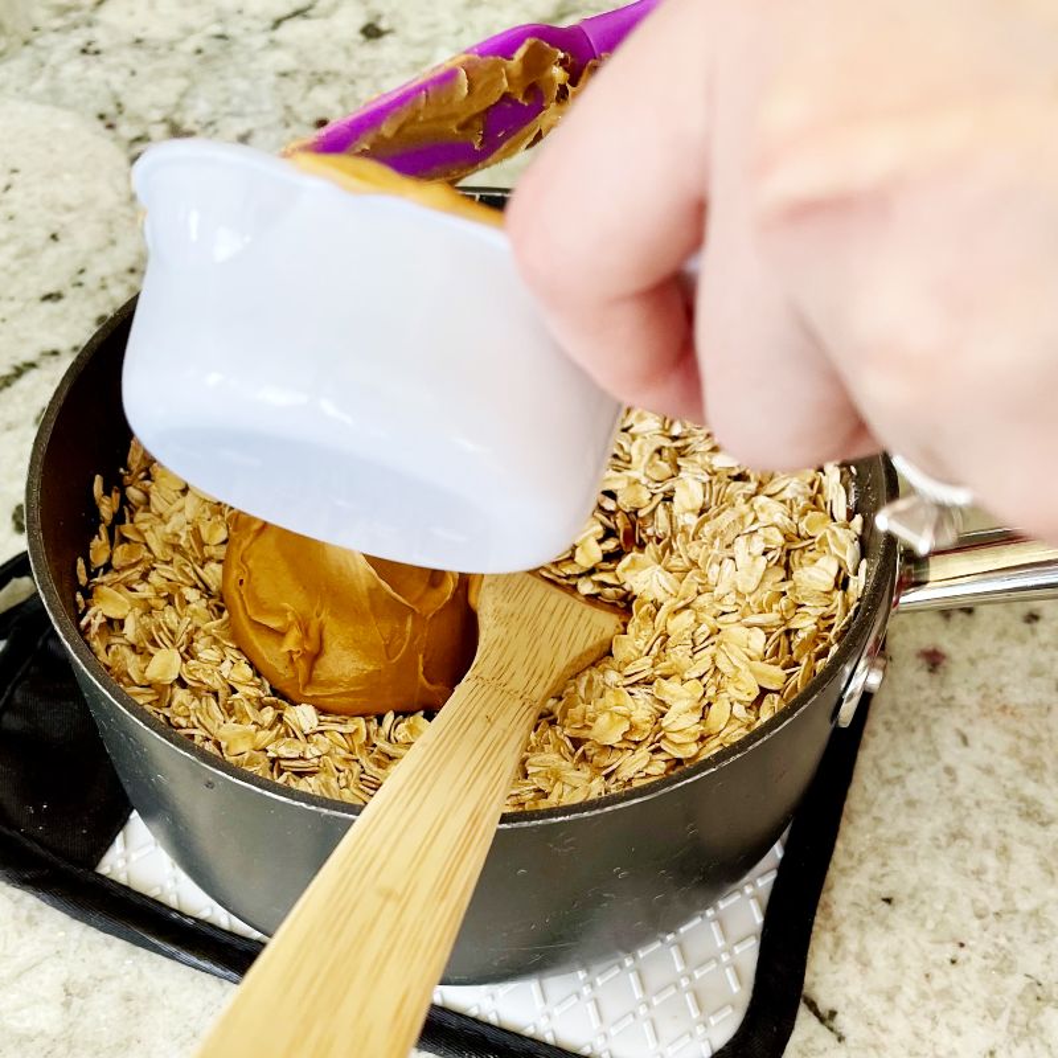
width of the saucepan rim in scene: 0.169 m
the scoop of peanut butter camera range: 0.442 m
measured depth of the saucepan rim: 0.358 m
